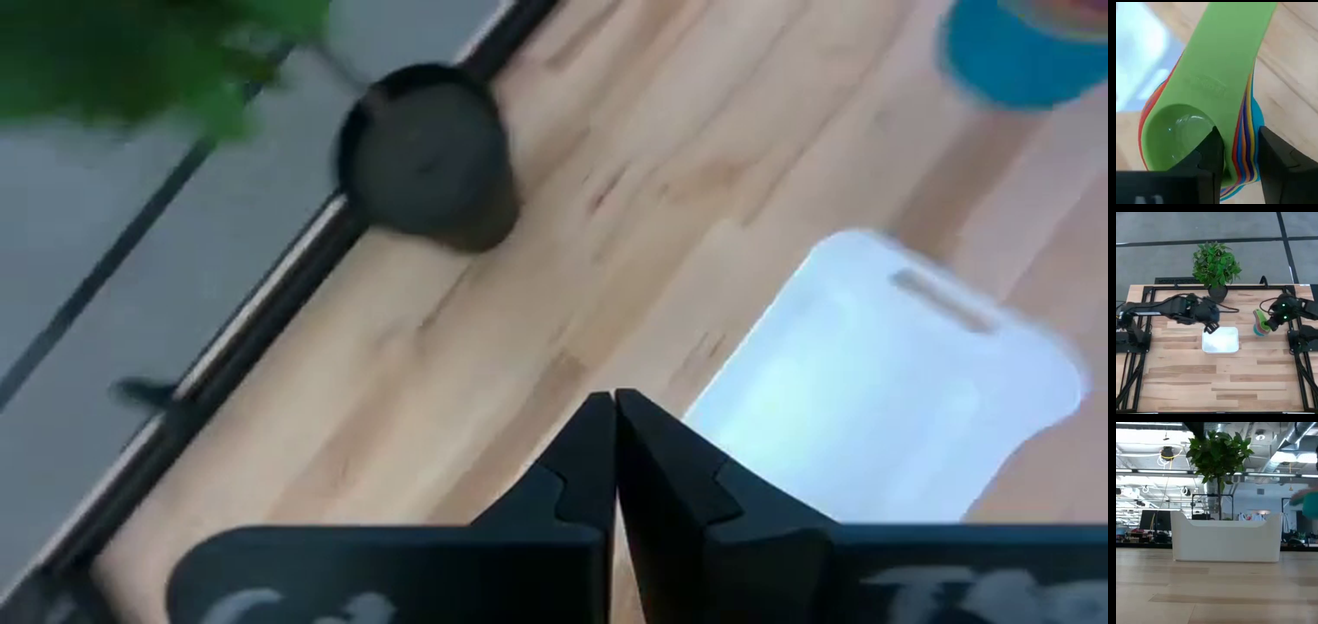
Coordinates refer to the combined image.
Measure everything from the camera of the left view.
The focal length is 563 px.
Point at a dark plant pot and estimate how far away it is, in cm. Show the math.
Position in the image: (428, 158)
Opposite edges: (343, 126), (513, 174)
Size in the image = √((513 − 343)² + (174 − 126)²) = 177 px
Actual size ≈ 12.0 cm
Depth = focal length × actual size ÷ size in the image = 563 × 12.0 ÷ 177 = 38.2 cm
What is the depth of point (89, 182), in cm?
137.3
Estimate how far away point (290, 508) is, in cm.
41.6
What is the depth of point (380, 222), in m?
0.357
